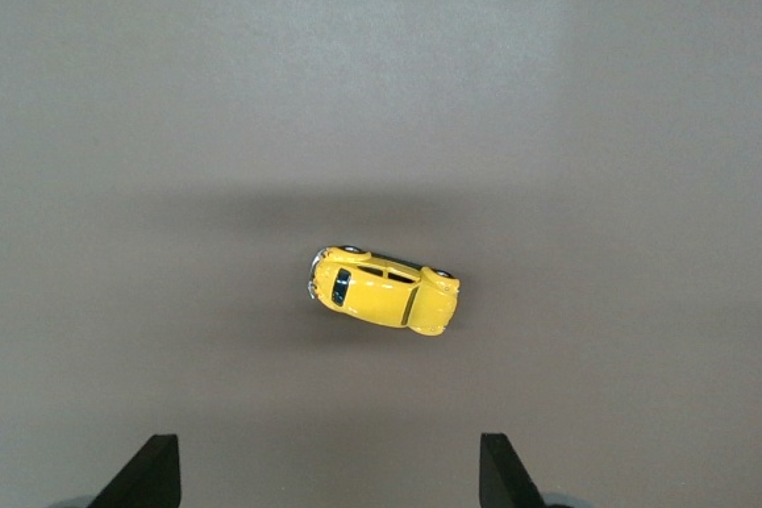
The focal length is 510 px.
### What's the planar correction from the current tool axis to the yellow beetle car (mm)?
26mm to the right; 19mm up

